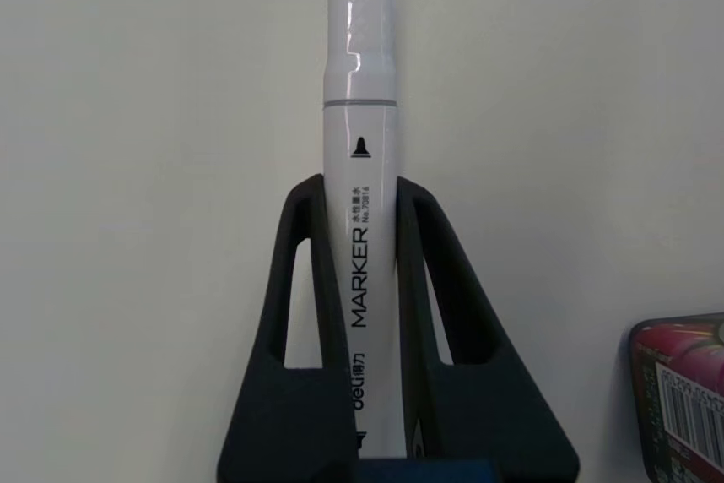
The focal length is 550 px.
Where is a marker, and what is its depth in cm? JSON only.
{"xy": [361, 71], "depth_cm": 11.5}
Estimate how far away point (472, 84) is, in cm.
14.6
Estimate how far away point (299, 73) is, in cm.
15.4
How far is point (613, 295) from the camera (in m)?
0.138
